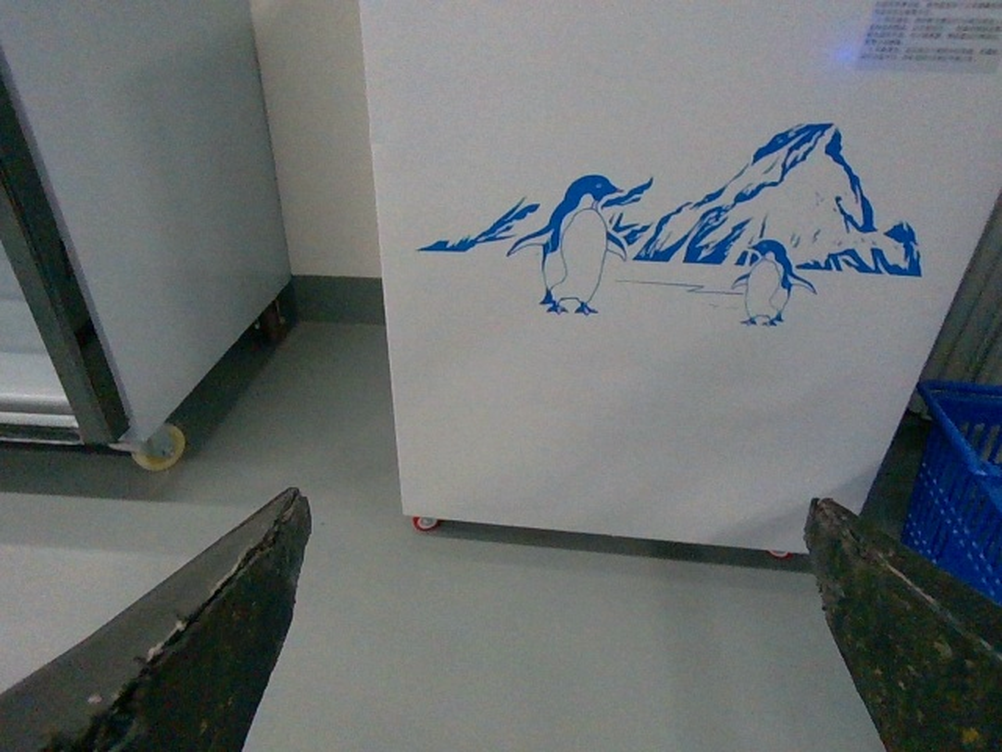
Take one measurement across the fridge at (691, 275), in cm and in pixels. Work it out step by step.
Real size ≈ 48.4 cm
Edge pixels: (384, 275), (960, 275)
Size in pixels = 960 - 384 = 576 px
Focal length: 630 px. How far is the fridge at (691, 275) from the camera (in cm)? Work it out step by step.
Distance = focal length × real size / size in pixels = 630 × 48.4 / 576 = 52.9 cm
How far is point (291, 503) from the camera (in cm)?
9.3
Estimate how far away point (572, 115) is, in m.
0.479
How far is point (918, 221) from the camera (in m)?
0.485
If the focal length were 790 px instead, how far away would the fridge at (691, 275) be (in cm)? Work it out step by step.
Distance = focal length × real size / size in pixels = 790 × 48.4 / 576 = 66.4 cm
